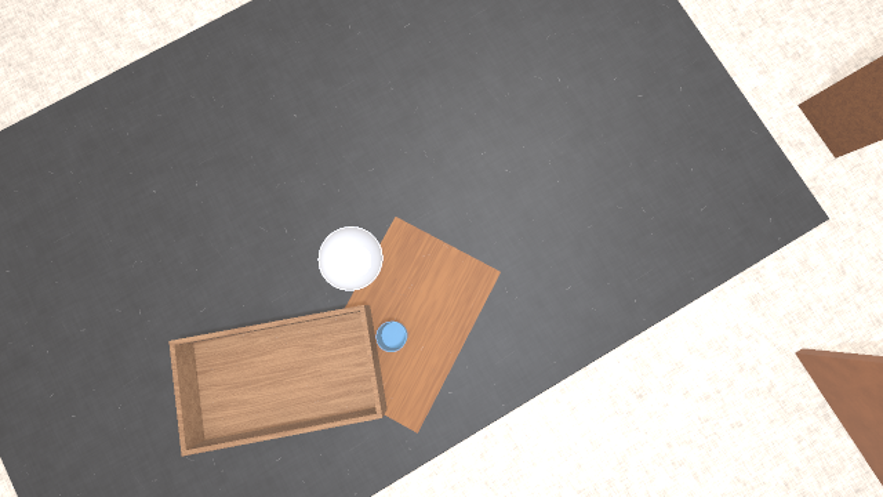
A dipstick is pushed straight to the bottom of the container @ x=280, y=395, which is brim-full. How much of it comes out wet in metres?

0.071

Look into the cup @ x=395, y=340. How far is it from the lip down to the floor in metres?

0.063

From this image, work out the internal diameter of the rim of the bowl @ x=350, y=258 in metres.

0.123

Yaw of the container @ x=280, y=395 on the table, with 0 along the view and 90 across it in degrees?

80

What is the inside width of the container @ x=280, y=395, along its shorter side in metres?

0.190

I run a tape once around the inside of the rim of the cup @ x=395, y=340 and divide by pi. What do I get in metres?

0.055

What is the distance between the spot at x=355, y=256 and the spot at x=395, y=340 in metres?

0.191

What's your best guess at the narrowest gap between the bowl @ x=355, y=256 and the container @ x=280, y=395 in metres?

0.032

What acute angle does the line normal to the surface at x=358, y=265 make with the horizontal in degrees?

90

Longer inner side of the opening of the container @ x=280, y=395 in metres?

0.350

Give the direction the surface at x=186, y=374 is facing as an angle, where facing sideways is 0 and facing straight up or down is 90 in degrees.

0

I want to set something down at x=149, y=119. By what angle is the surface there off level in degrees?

0

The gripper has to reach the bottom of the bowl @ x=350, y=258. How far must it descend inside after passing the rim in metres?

0.052

